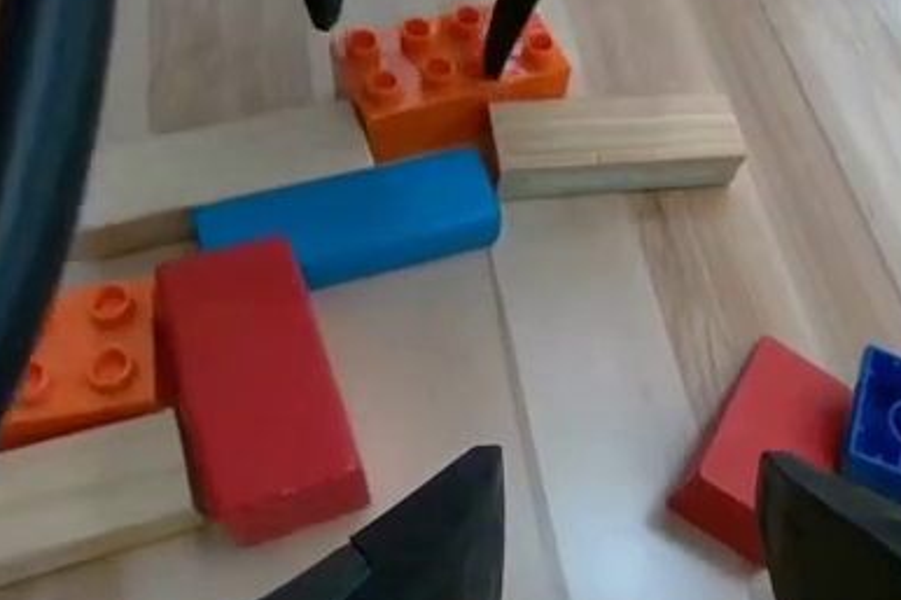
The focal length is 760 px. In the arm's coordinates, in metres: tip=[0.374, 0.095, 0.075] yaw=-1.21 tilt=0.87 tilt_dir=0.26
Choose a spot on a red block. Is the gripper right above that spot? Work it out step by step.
Red block: pixel (269, 442)
Going straight down, the gripper lands at: (568, 590)
Gap right in the picture ≈ -0.065 m
Gap up in the picture ≈ 0.021 m
Picture right, in the arm's axes = (cos(yaw), sin(yaw)) = (cos(-1.21), sin(-1.21)) = (0.353, -0.936)
Picture up, in the arm's axes = (-sin(yaw), cos(yaw)) = (0.936, 0.353)
Move = gap right * picture right + gap up * picture up = -0.065 * (0.353, -0.936) + 0.021 * (0.936, 0.353) = (-0.003, 0.068) m
New position = tip + move = (0.374, 0.095) + (-0.003, 0.068) = (0.371, 0.163) m
Distance to move = sqrt((-0.003)^2 + 0.068^2) = 0.068 m
Lined up (within 0.02 m)? 0.068 >= 0.02, so no
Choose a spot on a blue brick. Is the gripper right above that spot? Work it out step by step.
Blue brick: pixel (369, 220)
Going straight down, the gripper lands at: (568, 590)
Gap right in the picture ≈ -0.054 m
Gap up in the picture ≈ 0.088 m
Picture right, in the arm's axes = (cos(yaw), sin(yaw)) = (cos(-1.21), sin(-1.21)) = (0.353, -0.936)
Picture up, in the arm's axes = (-sin(yaw), cos(yaw)) = (0.936, 0.353)
Move = gap right * picture right + gap up * picture up = -0.054 * (0.353, -0.936) + 0.088 * (0.936, 0.353) = (0.063, 0.082) m
New position = tip + move = (0.374, 0.095) + (0.063, 0.082) = (0.437, 0.177) m
Distance to move = sqrt(0.063^2 + 0.082^2) = 0.103 m
Lined up (within 0.02 m)? 0.103 >= 0.02, so no
